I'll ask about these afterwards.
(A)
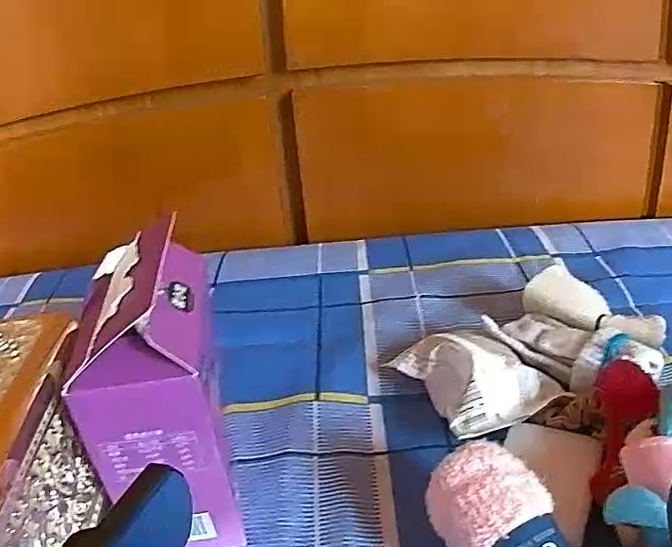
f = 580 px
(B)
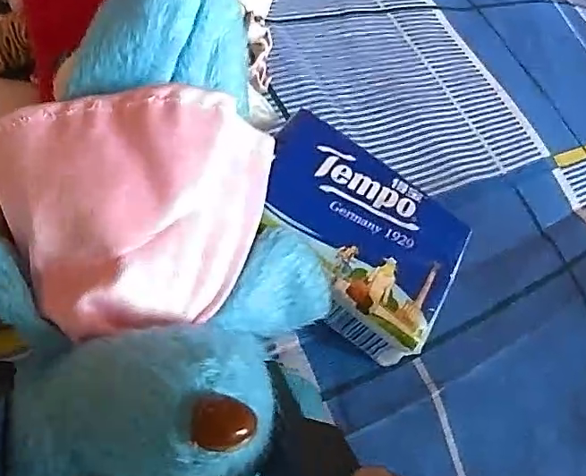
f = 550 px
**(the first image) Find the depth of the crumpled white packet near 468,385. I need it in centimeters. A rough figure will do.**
32

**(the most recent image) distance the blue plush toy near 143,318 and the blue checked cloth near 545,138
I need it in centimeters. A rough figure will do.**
24

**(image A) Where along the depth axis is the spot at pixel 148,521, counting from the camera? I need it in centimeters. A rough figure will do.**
9

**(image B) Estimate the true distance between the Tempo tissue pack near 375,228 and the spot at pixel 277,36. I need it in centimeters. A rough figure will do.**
12

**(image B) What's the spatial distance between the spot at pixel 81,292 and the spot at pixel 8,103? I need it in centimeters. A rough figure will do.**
10

